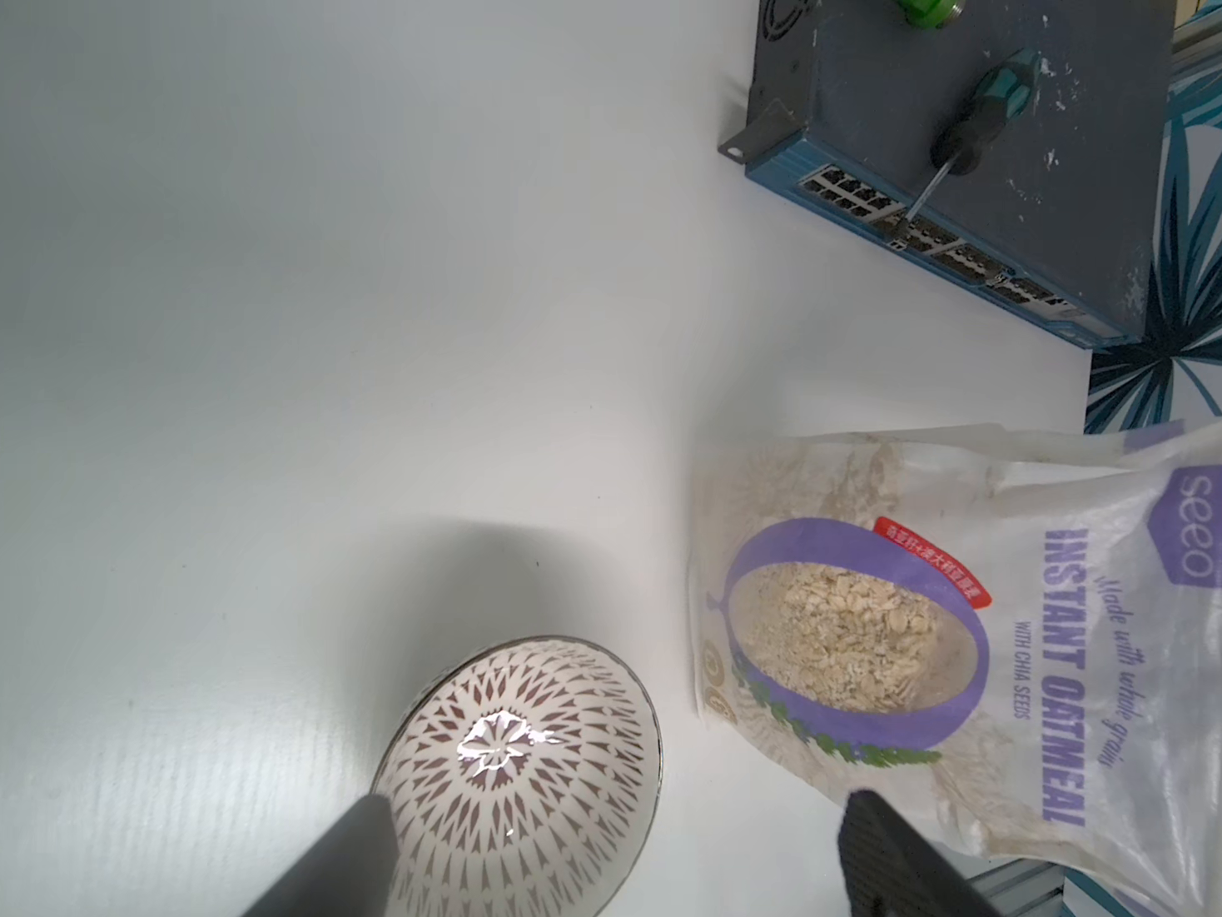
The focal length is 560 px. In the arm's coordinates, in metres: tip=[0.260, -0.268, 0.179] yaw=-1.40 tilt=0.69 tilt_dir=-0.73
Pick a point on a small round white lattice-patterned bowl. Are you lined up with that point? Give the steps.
Small round white lattice-patterned bowl: at (519, 772)
Where the gripper would land if lowered straight down: (401, 607)
Error right in the image ≈ 0.044 m
Error up in the image ≈ -0.073 m
Image right, in the arm's axes = (cos(yaw), sin(yaw)) = (cos(-1.40), sin(-1.40)) = (0.170, -0.985)
Image up, in the arm's axes = (-sin(yaw), cos(yaw)) = (0.985, 0.170)
Move = error right × image right + error up × image up = 0.044 × (0.170, -0.985) + (-0.073) × (0.985, 0.170) = (-0.064, -0.056) m
Goal = tip + move = (0.260, -0.268) + (-0.064, -0.056) = (0.196, -0.324) m
Length of the move = √((-0.064)² + (-0.056)²) = 0.085 m
Lined up (within 0.02 m)? 0.085 ≥ 0.02, so no
